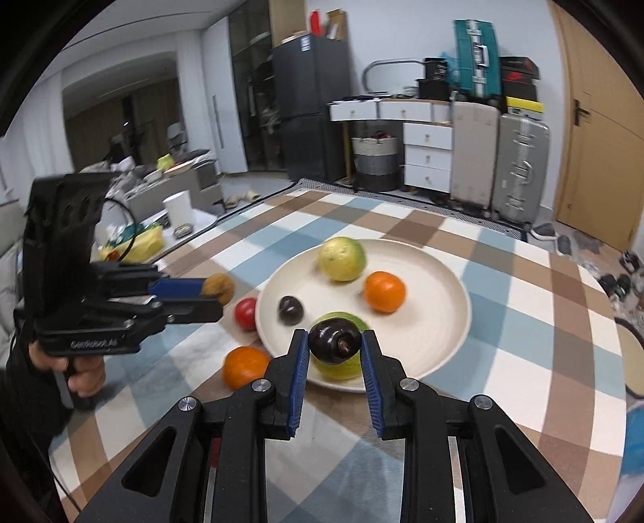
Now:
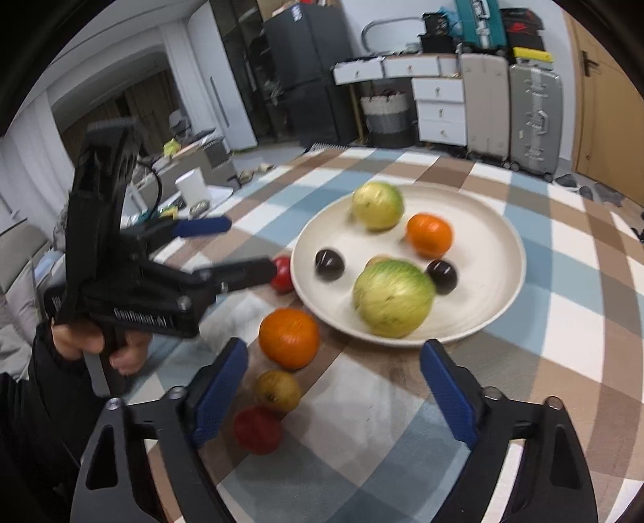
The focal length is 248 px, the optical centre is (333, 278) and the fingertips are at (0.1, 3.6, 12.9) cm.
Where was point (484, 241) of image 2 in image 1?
[437, 298]
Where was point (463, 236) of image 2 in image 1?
[418, 292]
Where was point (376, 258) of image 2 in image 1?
[331, 309]
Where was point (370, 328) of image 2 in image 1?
[317, 372]
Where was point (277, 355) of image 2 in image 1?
[237, 386]
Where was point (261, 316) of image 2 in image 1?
[226, 351]
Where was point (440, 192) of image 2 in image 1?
[403, 248]
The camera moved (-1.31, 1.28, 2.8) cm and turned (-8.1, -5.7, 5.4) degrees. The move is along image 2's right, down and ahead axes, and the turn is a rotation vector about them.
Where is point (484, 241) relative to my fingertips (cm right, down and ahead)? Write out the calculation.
Match in image 1: (437, 298)
Lens distortion: too large to triangulate
Estimated depth: about 21.3 cm
Right of the camera: about 15.1 cm
Down from the camera: about -3.7 cm
From the fingertips = (right, down, depth) - fingertips = (15.1, -3.7, 21.3) - (0.1, 3.6, 12.9) = (15.0, -7.3, 8.4) cm
Would closing now pinch that exact spot? no
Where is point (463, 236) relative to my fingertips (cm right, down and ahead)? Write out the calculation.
Match in image 1: (418, 292)
Lens distortion: too large to triangulate
Estimated depth: about 22.8 cm
Right of the camera: about 13.5 cm
Down from the camera: about -4.4 cm
From the fingertips = (right, down, depth) - fingertips = (13.5, -4.4, 22.8) - (0.1, 3.6, 12.9) = (13.4, -8.0, 9.9) cm
Would closing now pinch that exact spot? no
